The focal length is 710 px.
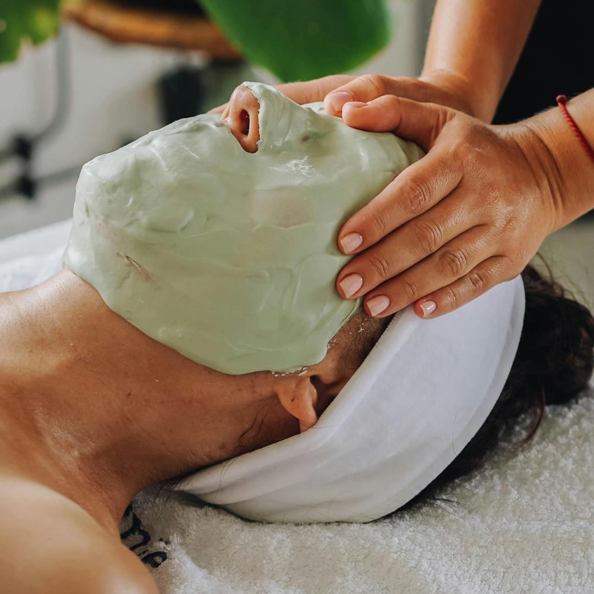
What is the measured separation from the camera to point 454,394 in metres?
1.06

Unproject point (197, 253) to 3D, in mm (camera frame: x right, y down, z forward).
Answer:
(-119, -53, 856)

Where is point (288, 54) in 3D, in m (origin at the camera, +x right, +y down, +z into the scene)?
(-0.02, -0.55, 1.60)

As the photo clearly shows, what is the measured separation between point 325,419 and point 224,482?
0.19 metres

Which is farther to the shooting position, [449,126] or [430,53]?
[430,53]

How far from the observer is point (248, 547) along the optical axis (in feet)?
3.23

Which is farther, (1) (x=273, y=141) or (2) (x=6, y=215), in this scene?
(2) (x=6, y=215)

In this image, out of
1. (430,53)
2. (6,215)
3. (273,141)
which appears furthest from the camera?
(6,215)

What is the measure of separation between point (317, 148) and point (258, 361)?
0.94ft

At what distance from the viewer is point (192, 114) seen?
2.72 meters

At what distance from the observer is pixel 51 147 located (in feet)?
8.27

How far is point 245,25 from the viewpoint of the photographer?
1607mm

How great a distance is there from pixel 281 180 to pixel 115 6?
178cm

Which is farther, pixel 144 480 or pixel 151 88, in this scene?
pixel 151 88

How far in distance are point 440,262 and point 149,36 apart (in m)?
1.88

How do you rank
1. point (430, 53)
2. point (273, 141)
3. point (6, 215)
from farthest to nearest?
point (6, 215) → point (430, 53) → point (273, 141)

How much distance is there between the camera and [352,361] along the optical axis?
991 millimetres

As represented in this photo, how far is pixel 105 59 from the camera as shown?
2545mm

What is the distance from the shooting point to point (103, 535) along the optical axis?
0.76 meters

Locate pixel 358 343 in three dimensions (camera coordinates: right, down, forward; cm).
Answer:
(8, 6, 98)

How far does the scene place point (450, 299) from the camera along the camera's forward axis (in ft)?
3.14

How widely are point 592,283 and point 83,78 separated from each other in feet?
6.02

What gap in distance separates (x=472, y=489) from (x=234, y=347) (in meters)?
0.50
